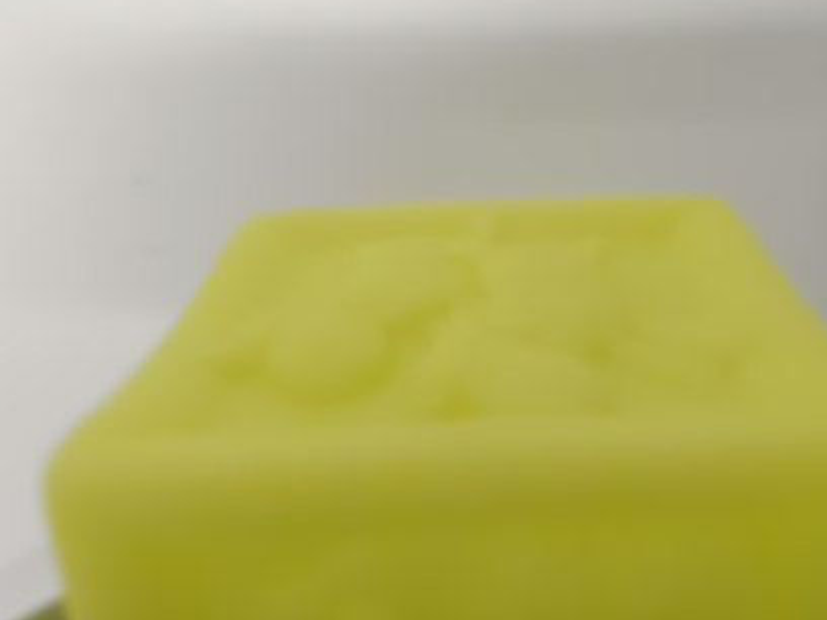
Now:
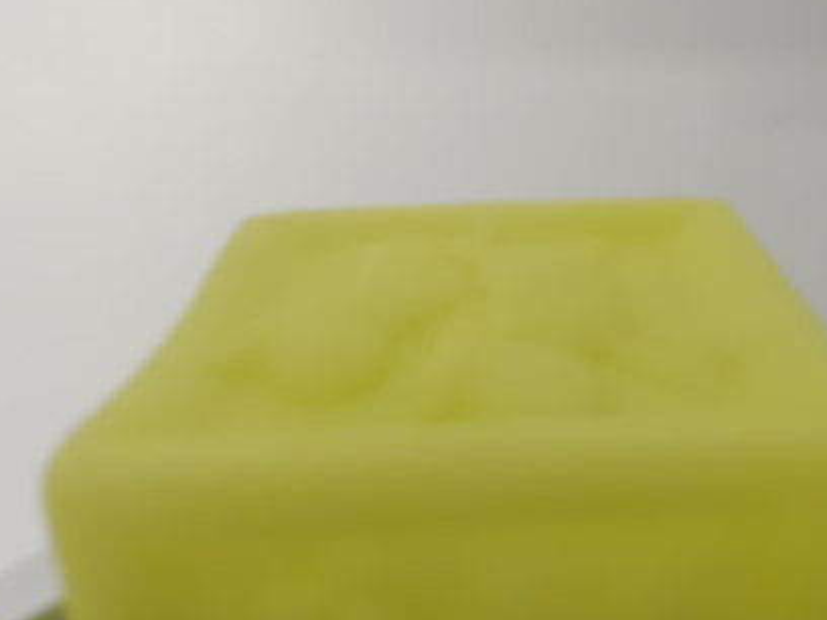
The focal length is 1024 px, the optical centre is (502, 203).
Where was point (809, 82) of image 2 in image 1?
out of view
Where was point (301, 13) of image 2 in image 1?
[110, 113]
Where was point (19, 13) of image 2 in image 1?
out of view
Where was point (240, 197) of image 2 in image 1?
[15, 441]
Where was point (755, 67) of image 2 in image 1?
out of view
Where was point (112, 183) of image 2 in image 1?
out of view
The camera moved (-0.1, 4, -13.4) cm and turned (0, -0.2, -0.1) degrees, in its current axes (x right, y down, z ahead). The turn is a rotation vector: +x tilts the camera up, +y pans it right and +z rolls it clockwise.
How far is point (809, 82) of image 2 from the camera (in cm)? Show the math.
Match in image 1: out of view, so can't triangulate
Depth by eye ≈ 29.0 cm
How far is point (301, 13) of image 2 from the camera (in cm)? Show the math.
Match in image 1: (110, 113)
Lens distortion: small
Corrected for the turn = (110, 113) rotated by (0, 0.2, 0.1) degrees = (114, 112)
Disparity in x = 114 - 301 = -187 px
Pixels from centre = 114 - 502 = -388 px
Depth = (focal length × move right - pixels from centre × move ahead) / disparity = (1024 × (-0.1) - (-388) × (-13.4)) / (-187) = (-102.4 - 5199.2) / (-187) = -5301.6 / (-187) = 28.4 cm
